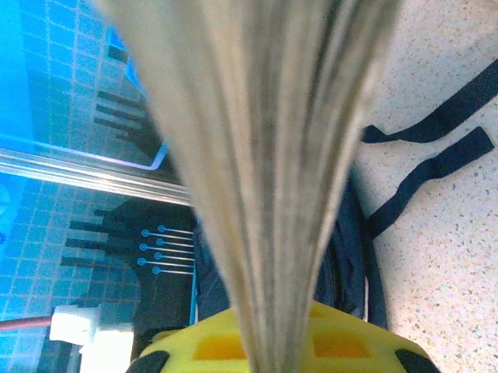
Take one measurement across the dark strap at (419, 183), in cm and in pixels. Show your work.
Physical span ≈ 14.2 cm
Endpoints: (366, 223), (486, 134)
Span in the image = √((486 − 366)² + (223 − 134)²) = 149 px
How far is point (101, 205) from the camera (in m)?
0.831
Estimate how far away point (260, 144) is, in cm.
4.9
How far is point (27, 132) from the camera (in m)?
0.690
